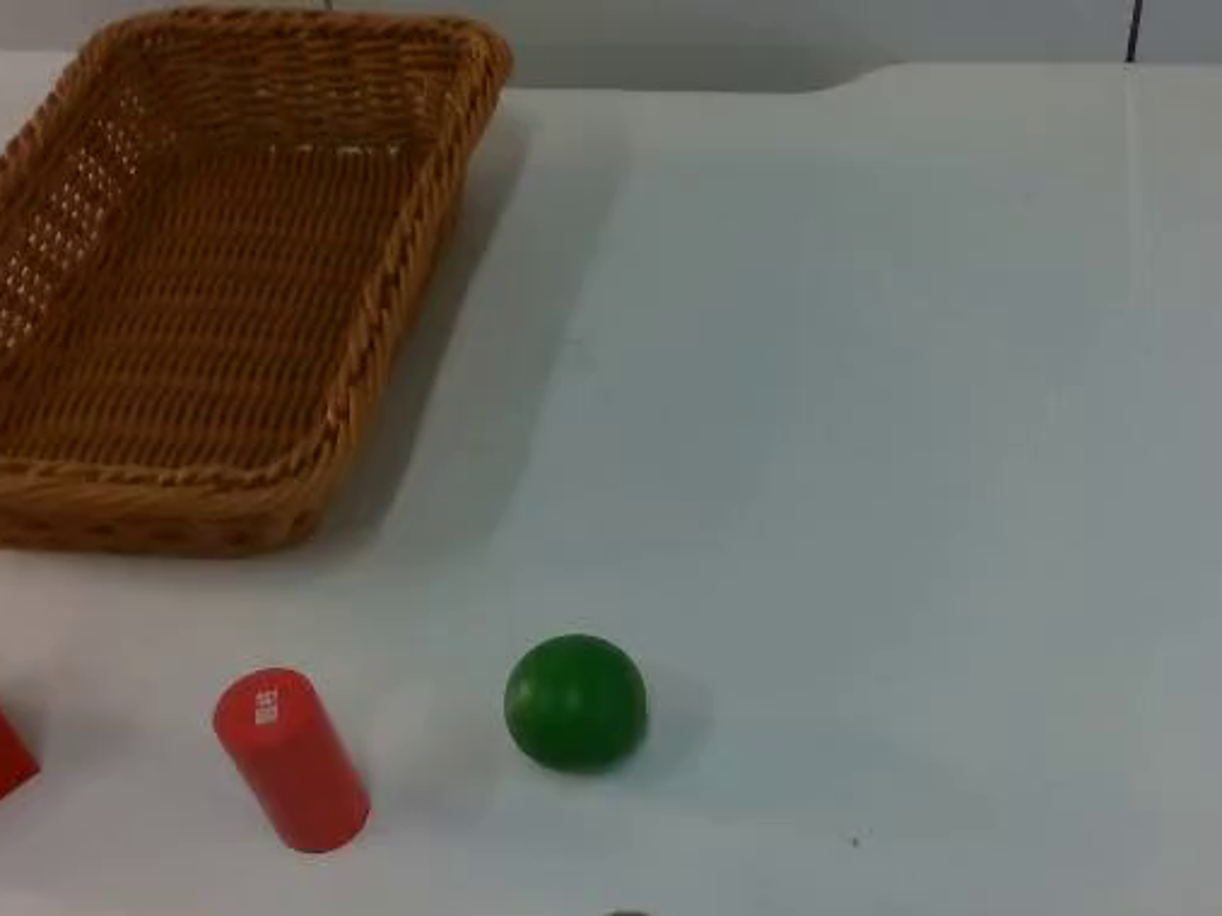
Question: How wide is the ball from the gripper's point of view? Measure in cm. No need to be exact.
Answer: Looks like 4 centimetres.

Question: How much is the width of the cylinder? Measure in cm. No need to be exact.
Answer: Approximately 3 centimetres.

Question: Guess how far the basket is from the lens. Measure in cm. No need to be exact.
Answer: Estimated at 63 centimetres.

